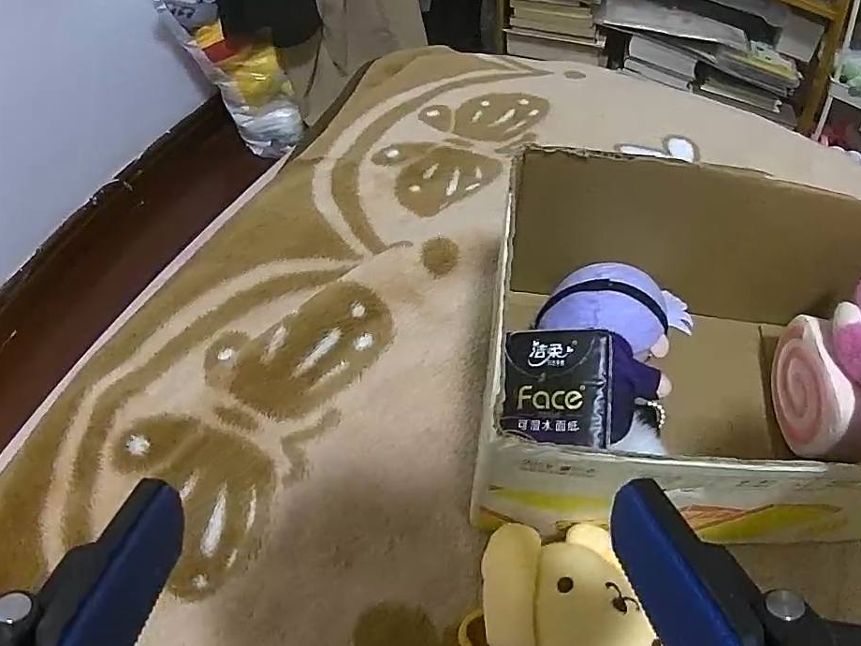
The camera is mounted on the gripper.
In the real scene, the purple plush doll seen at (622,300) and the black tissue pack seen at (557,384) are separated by 0.06 m, point to point.
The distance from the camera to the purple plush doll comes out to 0.25 m.
